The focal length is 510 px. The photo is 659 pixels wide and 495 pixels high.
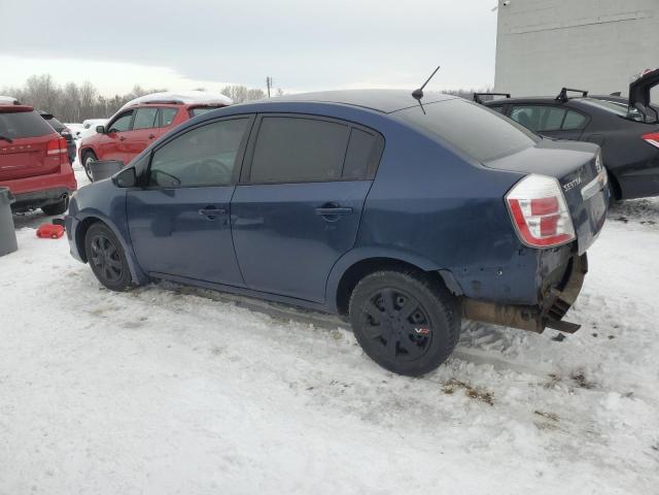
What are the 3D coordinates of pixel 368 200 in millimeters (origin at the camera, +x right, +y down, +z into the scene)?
(221, -269, 2902)

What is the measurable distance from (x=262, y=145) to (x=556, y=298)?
2.10 m

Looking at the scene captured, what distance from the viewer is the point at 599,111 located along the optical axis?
6422 mm

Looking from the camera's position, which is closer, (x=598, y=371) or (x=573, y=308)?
(x=598, y=371)

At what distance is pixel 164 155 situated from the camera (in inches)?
158

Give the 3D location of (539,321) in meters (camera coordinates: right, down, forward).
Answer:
(1.14, 0.40, 2.75)

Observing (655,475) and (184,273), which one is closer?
(655,475)

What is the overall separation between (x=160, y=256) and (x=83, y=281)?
4.56 feet

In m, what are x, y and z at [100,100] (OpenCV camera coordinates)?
(-35.54, -22.76, 78.50)

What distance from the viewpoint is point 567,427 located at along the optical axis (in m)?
2.57

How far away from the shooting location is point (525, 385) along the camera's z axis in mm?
2926

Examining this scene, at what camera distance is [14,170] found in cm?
679

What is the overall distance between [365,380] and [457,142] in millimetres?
1503

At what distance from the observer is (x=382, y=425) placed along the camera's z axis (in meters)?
2.67

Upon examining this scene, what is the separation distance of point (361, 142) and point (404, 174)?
36cm

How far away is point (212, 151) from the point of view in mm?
3762

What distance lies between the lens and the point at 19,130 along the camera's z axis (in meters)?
6.92

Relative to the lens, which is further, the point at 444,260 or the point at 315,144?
the point at 315,144

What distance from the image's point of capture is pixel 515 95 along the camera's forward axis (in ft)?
71.6

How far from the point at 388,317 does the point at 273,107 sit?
163cm

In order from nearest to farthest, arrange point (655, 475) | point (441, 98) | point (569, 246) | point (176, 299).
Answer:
point (655, 475)
point (569, 246)
point (441, 98)
point (176, 299)

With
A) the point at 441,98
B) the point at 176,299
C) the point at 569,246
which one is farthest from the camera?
the point at 176,299

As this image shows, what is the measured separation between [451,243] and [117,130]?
33.2 feet
